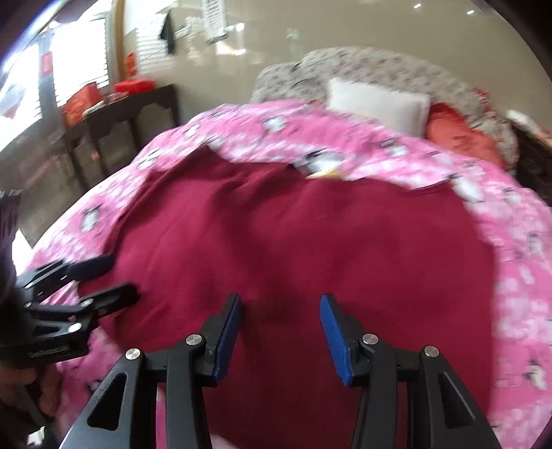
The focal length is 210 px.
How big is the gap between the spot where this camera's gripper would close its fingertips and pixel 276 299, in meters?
0.004

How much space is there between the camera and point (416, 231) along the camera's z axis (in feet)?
0.46

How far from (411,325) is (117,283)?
0.733 ft

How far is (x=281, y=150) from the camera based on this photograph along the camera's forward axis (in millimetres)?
280

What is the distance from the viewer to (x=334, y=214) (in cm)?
17.0

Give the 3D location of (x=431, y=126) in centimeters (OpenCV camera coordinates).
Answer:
(59.9, -46.4, 57.1)

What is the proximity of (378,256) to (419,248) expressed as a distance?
0.03m

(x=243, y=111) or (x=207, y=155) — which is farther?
(x=243, y=111)

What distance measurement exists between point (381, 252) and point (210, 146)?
309 millimetres

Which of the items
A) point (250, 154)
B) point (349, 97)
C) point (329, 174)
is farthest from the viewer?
point (349, 97)

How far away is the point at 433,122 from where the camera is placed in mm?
562

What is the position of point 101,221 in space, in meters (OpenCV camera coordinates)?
(-0.245, -0.034, 0.219)

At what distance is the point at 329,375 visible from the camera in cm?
9.4

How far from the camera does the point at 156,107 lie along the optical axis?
1.43 meters

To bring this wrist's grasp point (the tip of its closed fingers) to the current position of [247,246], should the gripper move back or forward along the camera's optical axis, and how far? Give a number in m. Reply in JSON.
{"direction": "forward", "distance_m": 0.036}

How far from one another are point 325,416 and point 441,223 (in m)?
0.17

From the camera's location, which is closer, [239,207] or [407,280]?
[407,280]

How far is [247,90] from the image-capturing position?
1.13 meters

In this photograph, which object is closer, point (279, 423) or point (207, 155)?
point (279, 423)

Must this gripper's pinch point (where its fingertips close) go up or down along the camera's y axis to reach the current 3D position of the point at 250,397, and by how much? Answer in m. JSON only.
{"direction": "down", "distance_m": 0.043}

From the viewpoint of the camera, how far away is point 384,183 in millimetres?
204

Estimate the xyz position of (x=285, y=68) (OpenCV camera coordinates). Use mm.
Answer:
(38, -842, 757)

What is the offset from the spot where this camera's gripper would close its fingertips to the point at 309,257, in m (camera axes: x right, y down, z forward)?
(0.021, -0.028, 0.020)

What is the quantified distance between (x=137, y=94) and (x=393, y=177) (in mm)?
1752

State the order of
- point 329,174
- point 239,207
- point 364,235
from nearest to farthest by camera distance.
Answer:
point 364,235
point 239,207
point 329,174

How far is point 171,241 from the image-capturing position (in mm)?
171

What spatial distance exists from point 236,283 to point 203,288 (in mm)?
24
